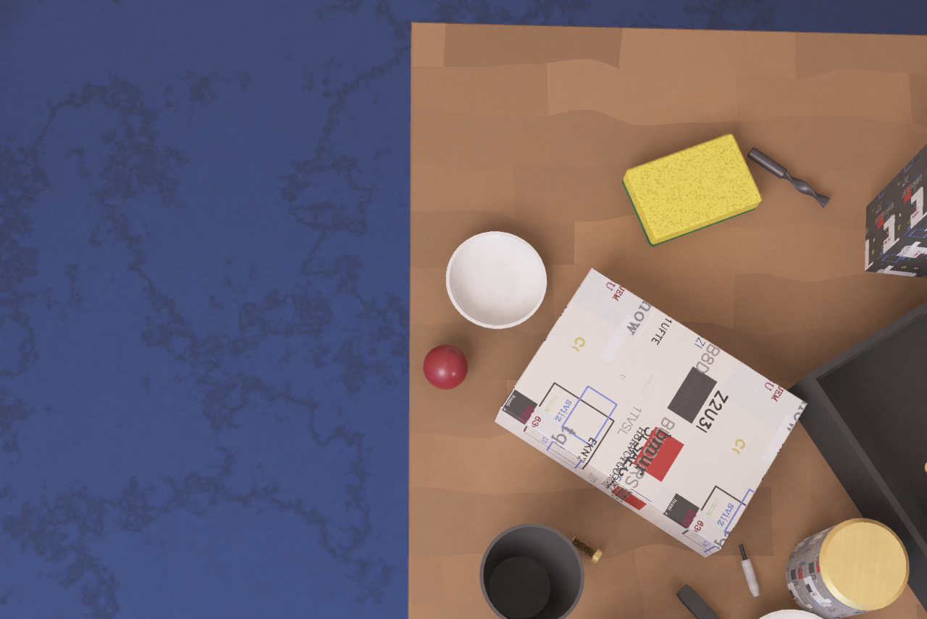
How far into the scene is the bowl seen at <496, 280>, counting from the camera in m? 1.40 m
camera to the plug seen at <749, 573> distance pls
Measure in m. 1.34 m
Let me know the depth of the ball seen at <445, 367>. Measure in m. 1.34 m
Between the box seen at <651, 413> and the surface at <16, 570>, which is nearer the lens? the box seen at <651, 413>
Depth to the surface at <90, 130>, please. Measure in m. 2.32 m
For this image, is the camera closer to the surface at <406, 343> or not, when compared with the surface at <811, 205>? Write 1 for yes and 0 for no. 0
